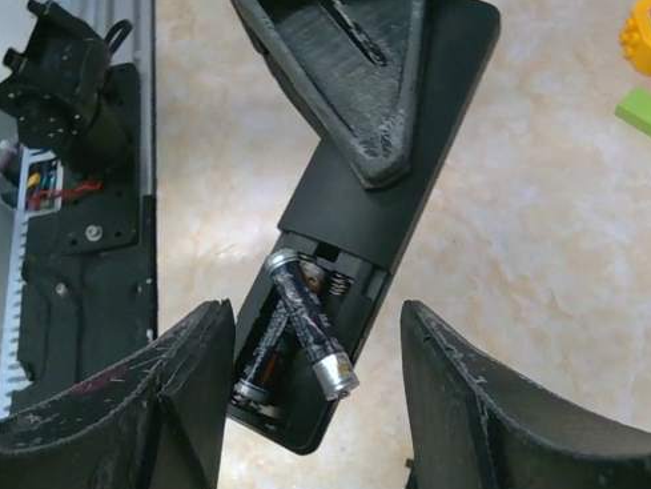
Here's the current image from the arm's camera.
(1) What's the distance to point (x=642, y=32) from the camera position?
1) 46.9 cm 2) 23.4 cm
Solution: 1)
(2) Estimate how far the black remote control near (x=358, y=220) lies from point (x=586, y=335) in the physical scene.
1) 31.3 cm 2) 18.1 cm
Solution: 1)
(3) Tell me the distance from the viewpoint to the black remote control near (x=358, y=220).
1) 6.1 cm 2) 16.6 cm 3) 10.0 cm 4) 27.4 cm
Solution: 2)
